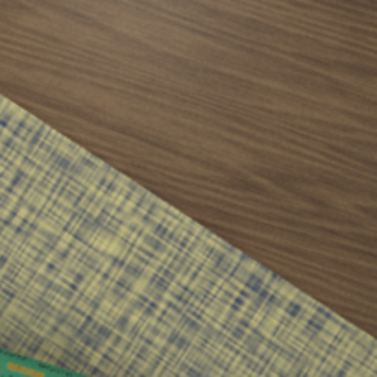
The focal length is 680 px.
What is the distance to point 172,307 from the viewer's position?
0.27 meters

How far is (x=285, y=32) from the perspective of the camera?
28.0cm

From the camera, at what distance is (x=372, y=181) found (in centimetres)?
27.9

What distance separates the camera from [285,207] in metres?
0.28

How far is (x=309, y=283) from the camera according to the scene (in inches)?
10.82

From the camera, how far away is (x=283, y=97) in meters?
0.28

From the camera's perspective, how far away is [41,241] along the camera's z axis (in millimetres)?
266

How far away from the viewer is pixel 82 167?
10.58 inches

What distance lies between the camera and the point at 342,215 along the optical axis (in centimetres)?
27.7
